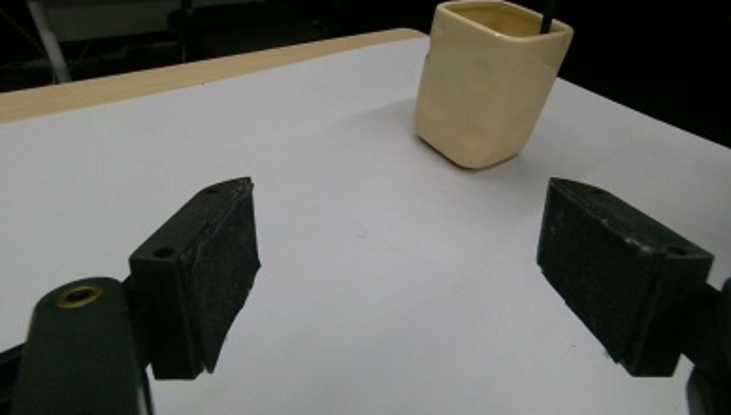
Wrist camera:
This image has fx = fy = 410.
1. Which is the more distant of point (522, 165) and point (385, 268)?
Point (522, 165).
2. Which is the more distant of the cup at pixel (487, 82) and point (97, 291)?
The cup at pixel (487, 82).
3. Which is the more distant of point (306, 23) and point (129, 251)?
Point (306, 23).
4. Which is the more distant of point (176, 363) and point (713, 278)?
Point (713, 278).
5. How far are point (385, 268) and the cup at pixel (487, 82) from each other?
15.0 cm.
6. What is the distance between point (129, 251) and point (522, 165), measured point to point?
30.6 cm.
